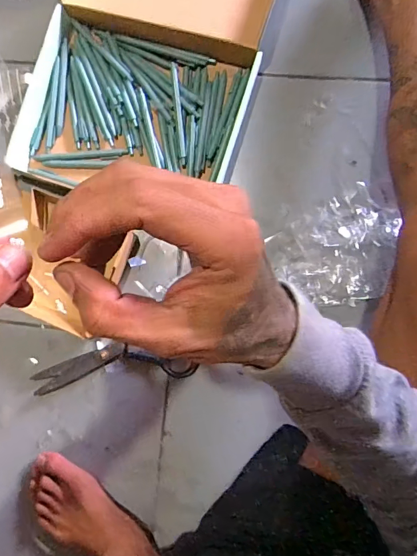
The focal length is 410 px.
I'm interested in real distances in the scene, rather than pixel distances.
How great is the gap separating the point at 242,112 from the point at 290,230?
0.578ft

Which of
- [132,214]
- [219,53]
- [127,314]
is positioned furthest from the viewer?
[219,53]

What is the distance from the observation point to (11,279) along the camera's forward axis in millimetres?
167

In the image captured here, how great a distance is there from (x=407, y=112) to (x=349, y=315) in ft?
0.859

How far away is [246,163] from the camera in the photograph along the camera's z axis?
24.03 inches

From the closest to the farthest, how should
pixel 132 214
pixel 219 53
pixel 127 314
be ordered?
pixel 132 214 < pixel 127 314 < pixel 219 53

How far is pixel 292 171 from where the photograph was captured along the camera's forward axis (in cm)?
58.6

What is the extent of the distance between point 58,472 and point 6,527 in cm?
12.3

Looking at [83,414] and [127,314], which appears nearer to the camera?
[127,314]

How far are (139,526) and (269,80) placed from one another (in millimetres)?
645

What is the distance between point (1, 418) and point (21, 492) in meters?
0.105

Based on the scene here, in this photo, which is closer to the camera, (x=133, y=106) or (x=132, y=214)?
(x=132, y=214)

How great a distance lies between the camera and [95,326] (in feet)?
0.568

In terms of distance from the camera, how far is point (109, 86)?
57.2 cm

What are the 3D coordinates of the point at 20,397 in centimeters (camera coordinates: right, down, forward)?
(-27.5, 17.2, 59.6)

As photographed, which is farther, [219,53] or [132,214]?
[219,53]

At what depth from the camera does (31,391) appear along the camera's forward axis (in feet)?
1.961

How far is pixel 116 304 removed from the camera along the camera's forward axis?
0.173m

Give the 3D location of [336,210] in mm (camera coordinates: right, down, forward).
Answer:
(174, -95, 573)

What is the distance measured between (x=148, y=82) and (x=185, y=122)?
0.273 ft

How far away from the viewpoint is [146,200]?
0.155 m

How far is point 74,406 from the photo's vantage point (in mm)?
599

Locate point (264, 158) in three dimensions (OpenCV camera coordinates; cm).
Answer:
(8.2, -17.8, 60.1)
